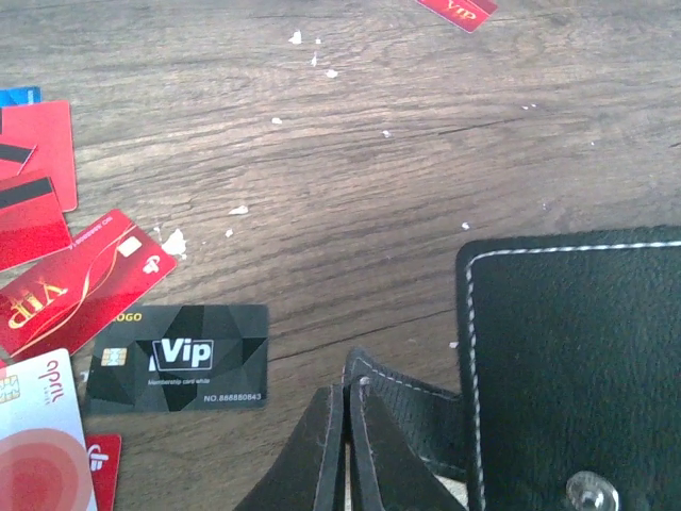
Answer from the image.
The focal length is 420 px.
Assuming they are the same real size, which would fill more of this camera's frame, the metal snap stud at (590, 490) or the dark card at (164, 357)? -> the metal snap stud
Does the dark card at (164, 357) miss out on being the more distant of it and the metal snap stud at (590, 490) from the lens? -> no
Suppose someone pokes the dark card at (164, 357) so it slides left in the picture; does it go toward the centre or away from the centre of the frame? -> away from the centre
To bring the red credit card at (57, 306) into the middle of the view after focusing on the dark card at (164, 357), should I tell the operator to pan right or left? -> left
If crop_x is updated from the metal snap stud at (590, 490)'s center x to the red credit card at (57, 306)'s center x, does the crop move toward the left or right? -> left
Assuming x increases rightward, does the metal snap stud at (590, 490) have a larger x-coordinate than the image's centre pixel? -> yes
